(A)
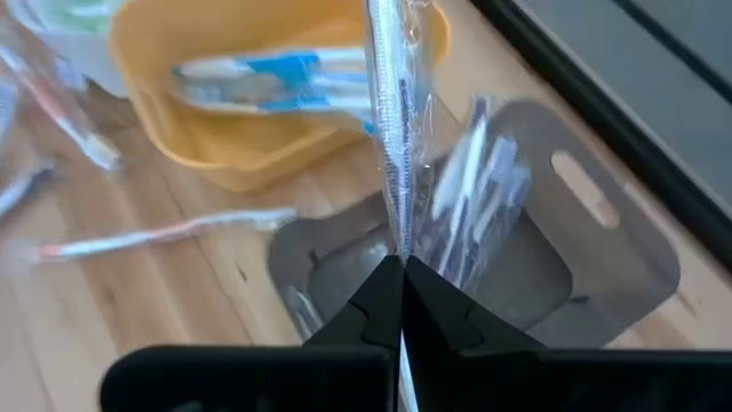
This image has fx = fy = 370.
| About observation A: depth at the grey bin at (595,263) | 0.281 m |
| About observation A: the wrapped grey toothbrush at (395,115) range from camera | 0.106 m |
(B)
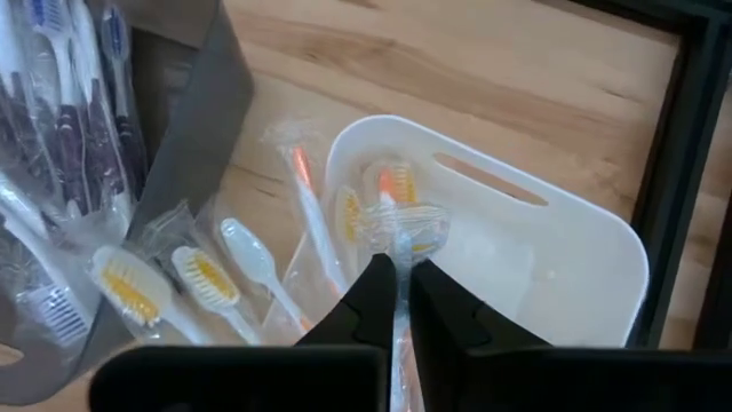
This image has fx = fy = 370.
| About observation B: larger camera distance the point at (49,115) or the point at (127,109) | The point at (127,109) |
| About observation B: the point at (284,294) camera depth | 0.226 m |
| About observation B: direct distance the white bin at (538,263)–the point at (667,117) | 0.125 m |
